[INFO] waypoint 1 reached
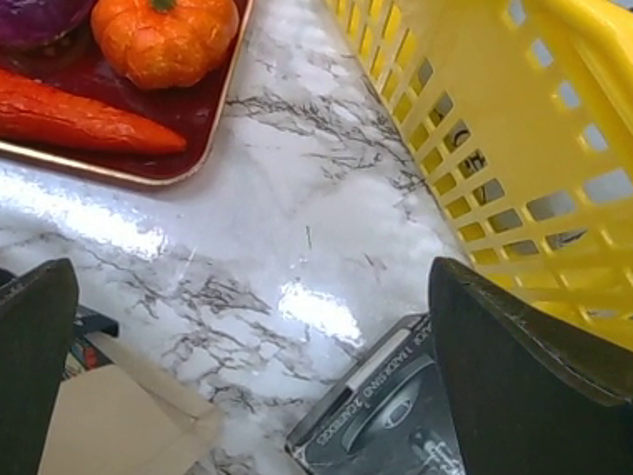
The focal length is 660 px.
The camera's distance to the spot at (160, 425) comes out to 11.2 inches.
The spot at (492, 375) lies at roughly 4.4 inches from the camera.
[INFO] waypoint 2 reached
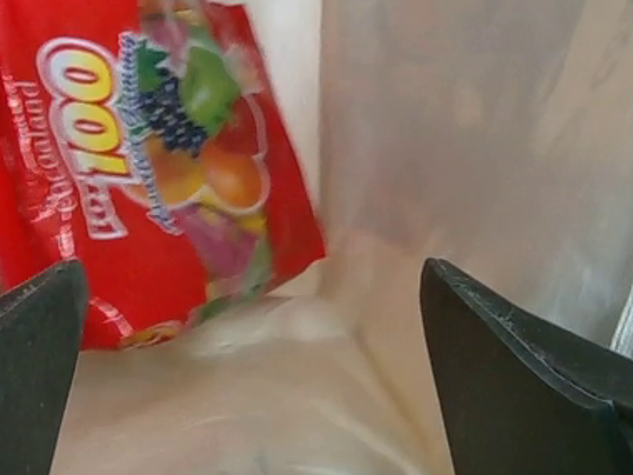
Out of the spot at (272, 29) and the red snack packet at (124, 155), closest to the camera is the red snack packet at (124, 155).
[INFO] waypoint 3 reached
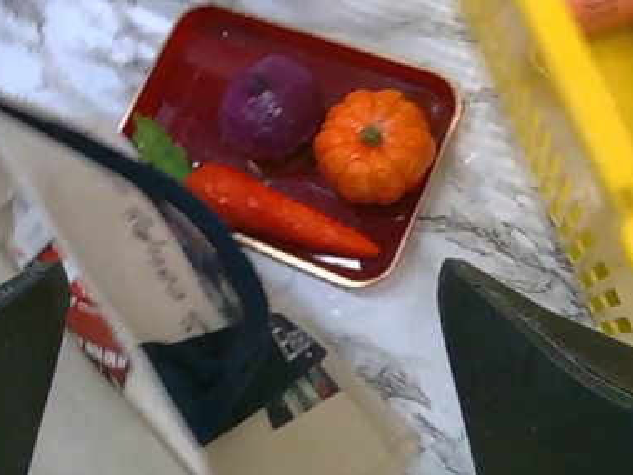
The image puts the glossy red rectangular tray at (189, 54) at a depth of 20.6 inches.
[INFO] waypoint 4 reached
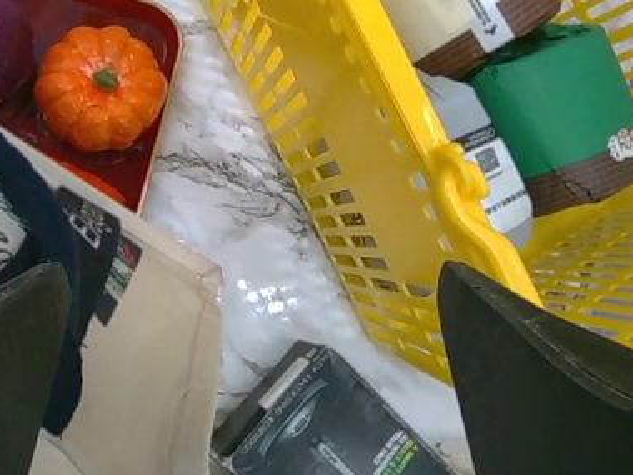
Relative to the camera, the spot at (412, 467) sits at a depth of 17.4 inches.
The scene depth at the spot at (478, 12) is 16.5 inches.
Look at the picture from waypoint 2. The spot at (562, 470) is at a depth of 3.2 inches.
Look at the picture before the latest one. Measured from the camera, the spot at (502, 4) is 12.9 inches away.
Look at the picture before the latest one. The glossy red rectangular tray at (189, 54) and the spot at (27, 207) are 7.0 inches apart.
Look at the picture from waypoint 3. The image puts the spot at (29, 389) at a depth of 5.0 inches.
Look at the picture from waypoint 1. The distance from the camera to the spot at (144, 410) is 11.1 inches.
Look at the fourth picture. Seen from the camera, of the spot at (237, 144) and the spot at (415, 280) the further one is the spot at (237, 144).
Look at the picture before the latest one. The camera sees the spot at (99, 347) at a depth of 18.5 inches.
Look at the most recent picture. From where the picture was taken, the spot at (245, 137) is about 18.6 inches away.
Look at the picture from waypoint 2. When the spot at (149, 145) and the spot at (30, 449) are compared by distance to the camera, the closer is the spot at (30, 449).
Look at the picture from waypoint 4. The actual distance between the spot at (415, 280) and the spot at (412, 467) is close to 6.1 inches.
